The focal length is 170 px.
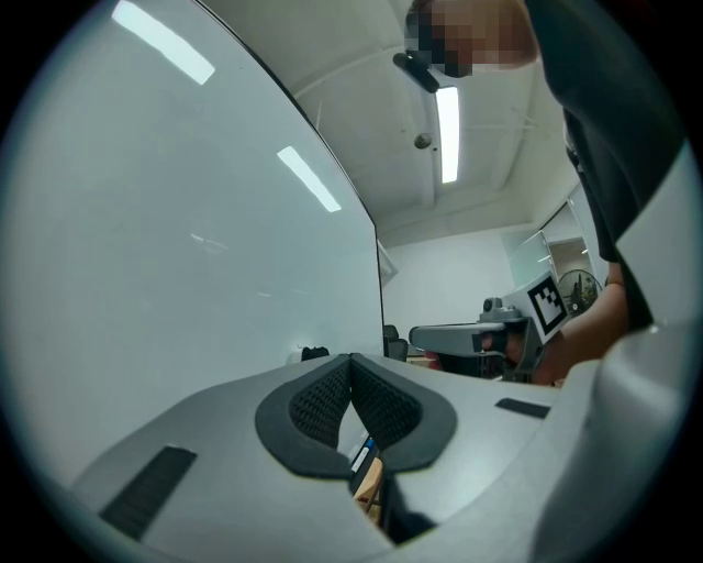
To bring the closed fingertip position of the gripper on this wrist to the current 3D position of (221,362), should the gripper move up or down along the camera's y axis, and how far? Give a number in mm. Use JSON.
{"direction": "down", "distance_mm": 26}

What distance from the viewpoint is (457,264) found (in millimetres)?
2862

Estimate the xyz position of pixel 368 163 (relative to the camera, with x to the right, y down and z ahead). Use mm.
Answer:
(284, -1917, 2397)

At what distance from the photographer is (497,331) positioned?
0.14 metres

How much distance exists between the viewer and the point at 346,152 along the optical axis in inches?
85.74

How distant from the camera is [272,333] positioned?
19.2 centimetres

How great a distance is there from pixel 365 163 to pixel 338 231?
266.5 cm

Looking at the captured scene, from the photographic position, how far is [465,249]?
9.468 feet

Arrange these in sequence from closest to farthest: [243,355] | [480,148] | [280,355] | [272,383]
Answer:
[272,383], [243,355], [280,355], [480,148]

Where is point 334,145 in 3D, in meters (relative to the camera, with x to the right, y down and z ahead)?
(-0.247, -1.977, 2.050)

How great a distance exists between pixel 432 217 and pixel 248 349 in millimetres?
4020

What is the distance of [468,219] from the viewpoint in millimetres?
2996

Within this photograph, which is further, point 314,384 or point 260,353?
point 260,353

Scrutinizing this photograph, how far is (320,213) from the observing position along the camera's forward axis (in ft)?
1.15

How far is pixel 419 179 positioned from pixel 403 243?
1335 mm

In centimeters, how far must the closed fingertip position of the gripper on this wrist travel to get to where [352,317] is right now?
32.0

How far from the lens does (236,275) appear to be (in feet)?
0.53

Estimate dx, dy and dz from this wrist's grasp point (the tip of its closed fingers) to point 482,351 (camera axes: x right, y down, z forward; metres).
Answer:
(0.122, 0.018, 0.021)

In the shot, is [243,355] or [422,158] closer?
[243,355]

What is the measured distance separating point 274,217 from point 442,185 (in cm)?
388.3

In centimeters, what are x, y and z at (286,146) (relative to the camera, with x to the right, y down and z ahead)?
(-12.5, -25.5, 25.6)

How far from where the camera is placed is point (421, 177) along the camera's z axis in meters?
2.67

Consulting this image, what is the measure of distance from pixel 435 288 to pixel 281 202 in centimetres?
316.6

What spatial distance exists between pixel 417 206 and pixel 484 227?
1.52 m

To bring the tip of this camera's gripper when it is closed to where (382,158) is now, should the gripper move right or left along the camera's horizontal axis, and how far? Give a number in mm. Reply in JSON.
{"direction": "right", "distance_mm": 503}

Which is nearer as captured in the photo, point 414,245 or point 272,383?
point 272,383

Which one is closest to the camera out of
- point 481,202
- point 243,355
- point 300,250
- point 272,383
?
point 272,383
